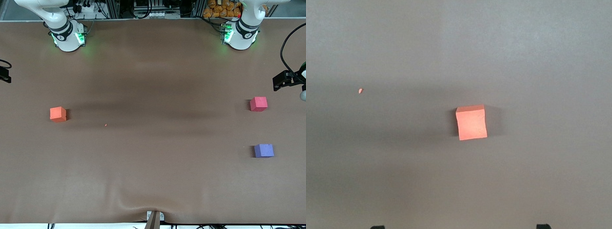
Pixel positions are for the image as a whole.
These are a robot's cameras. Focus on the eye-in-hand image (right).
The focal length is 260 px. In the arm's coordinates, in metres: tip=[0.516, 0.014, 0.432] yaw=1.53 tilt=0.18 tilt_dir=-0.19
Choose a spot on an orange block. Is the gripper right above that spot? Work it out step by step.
Orange block: pixel (471, 122)
Spot straight below the gripper: (476, 110)
Error right in the picture ≈ -0.010 m
Error up in the picture ≈ -0.025 m
Picture right, in the arm's axes = (cos(yaw), sin(yaw)) = (cos(1.53), sin(1.53)) = (0.041, 0.999)
Picture up, in the arm's axes = (-sin(yaw), cos(yaw)) = (-0.999, 0.041)
Move = error right · picture right + error up · picture up = -0.010 · (0.041, 0.999) + (-0.025) · (-0.999, 0.041) = (0.025, -0.011) m
Goal = tip + move = (0.516, 0.014) + (0.025, -0.011) = (0.541, 0.003) m
Length of the move = √(0.025² + (-0.011)²) = 0.027 m
Lined up (within 0.02 m)? 0.027 ≥ 0.02, so no
